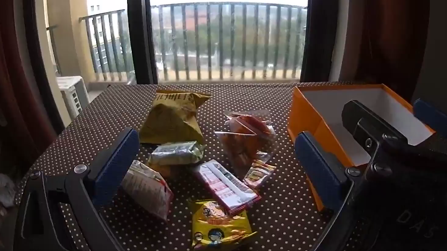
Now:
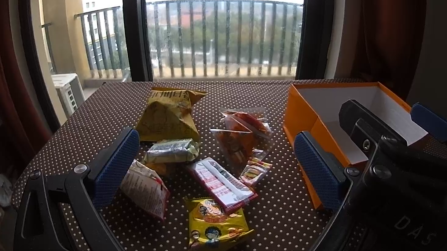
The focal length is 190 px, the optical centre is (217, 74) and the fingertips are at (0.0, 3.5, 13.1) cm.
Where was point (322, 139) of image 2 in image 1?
[325, 140]
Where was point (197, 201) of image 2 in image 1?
[200, 203]
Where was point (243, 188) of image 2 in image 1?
[246, 191]
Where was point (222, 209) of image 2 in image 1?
[225, 211]
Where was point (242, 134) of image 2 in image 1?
[246, 136]
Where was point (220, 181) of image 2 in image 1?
[224, 184]
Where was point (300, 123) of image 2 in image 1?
[304, 125]
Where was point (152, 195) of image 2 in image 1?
[156, 196]
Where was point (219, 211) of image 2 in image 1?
[222, 213]
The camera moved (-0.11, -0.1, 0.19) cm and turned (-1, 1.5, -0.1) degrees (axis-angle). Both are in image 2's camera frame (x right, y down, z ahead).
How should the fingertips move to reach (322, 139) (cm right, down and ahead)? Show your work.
Match in image 1: (325, 140)
Lens distortion: too large to triangulate
Depth by eye ~ 23.4 cm
Right of the camera ~ 15.3 cm
Down from the camera ~ 9.5 cm
From the fingertips = (right, down, depth) - fingertips = (15.3, 9.5, 23.4) - (0.0, 3.5, 13.1) = (15.3, 6.0, 10.3) cm
Is that point where the fingertips would close? no
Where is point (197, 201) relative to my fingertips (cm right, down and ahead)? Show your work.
Match in image 1: (200, 203)
Lens distortion: too large to triangulate
Depth by eye ~ 22.7 cm
Right of the camera ~ -3.0 cm
Down from the camera ~ 18.3 cm
From the fingertips = (right, down, depth) - fingertips = (-3.0, 18.3, 22.7) - (0.0, 3.5, 13.1) = (-3.0, 14.8, 9.6) cm
Is that point where the fingertips would close? no
